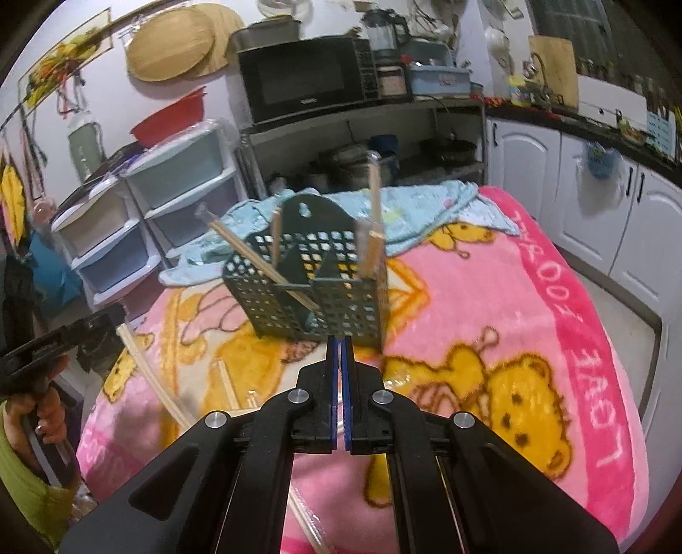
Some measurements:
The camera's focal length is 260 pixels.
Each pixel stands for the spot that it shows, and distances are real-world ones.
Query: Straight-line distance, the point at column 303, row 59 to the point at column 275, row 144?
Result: I get 47.9 cm.
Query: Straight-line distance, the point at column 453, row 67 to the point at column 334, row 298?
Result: I get 128.3 cm.
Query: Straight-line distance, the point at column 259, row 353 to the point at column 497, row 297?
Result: I get 32.4 cm.
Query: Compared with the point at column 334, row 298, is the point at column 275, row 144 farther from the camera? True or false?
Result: True.
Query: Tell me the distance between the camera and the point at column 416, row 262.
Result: About 39.8 cm from the camera.
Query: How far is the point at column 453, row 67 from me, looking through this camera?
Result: Depth: 83.2 cm.
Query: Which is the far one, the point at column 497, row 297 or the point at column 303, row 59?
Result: I think the point at column 303, row 59.
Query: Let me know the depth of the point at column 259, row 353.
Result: Somewhere near 31.9 cm.
